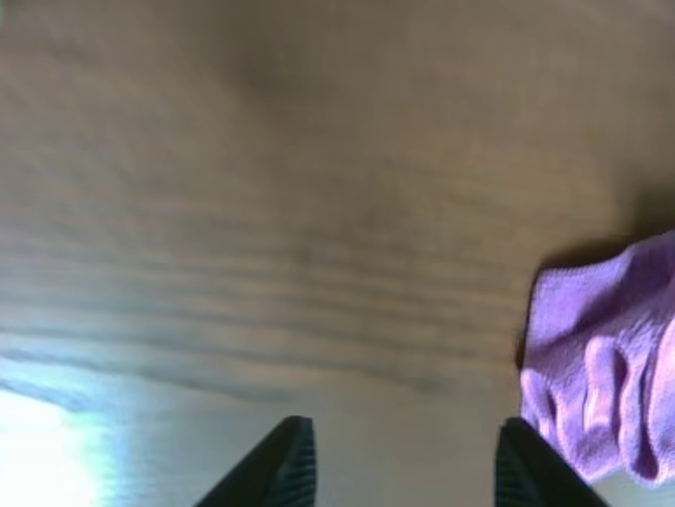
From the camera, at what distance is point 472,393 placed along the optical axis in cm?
30.7

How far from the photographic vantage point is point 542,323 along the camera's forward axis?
1.009 ft

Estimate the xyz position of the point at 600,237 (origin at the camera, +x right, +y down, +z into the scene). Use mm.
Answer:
(154, -9, 319)

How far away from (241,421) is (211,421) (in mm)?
13

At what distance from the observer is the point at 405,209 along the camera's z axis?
28.2cm

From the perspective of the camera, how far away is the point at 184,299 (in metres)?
0.258

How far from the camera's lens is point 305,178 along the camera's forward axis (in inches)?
10.48

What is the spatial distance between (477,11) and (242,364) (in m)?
0.207

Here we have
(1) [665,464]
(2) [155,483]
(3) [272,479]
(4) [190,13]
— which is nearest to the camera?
(3) [272,479]

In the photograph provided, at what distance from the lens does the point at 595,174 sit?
0.312 m

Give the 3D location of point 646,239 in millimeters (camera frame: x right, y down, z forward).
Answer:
(186, -8, 324)

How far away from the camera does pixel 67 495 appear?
255mm

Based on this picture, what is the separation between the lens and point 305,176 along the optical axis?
266mm

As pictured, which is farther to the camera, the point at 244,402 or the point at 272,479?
the point at 244,402

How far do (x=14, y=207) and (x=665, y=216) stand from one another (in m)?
0.341

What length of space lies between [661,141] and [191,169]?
26.9cm

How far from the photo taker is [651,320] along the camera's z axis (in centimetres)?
29.1

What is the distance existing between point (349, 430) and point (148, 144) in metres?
0.164

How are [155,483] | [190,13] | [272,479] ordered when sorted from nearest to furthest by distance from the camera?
[272,479] < [190,13] < [155,483]

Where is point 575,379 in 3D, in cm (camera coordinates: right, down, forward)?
(12.8, 6.8, 29.4)

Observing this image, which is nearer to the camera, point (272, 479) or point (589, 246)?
point (272, 479)

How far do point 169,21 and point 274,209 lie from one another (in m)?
0.089
